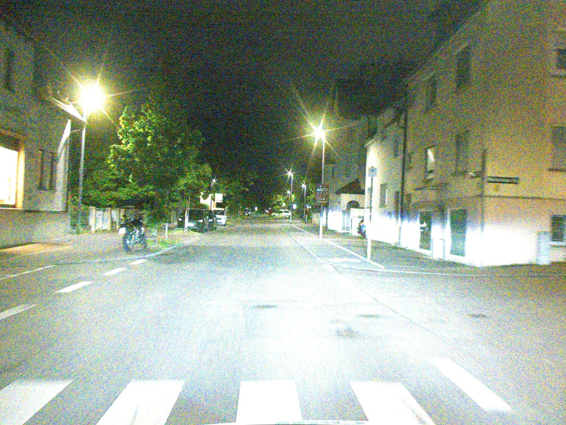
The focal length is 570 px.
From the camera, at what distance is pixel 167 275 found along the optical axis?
13654mm

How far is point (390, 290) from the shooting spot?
11420mm

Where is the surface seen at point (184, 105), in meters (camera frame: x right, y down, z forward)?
(-4.17, -4.32, 24.24)

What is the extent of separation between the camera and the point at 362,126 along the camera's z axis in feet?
149

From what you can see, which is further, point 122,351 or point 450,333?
point 450,333

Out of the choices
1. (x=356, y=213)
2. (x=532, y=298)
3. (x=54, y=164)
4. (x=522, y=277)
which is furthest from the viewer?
(x=356, y=213)

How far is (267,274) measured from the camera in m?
14.1

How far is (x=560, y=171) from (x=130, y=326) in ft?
45.4

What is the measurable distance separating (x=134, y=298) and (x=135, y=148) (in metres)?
13.3

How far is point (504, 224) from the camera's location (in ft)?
54.2

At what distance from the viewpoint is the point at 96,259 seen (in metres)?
16.7

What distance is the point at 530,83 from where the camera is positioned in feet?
54.5

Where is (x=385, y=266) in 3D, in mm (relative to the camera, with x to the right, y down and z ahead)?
(2932, 1457, 16305)

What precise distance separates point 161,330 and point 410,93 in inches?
801

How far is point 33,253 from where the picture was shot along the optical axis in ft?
58.1

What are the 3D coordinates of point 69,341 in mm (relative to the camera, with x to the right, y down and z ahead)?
(-2516, 1451, 6772)

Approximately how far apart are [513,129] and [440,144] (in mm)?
4239

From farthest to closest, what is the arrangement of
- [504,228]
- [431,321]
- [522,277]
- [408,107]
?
[408,107] > [504,228] > [522,277] > [431,321]

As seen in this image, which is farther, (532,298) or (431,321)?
(532,298)

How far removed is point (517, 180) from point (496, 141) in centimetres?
126

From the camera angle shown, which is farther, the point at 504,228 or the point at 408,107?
the point at 408,107

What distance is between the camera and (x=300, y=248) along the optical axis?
80.2ft

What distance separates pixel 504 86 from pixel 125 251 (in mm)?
13165
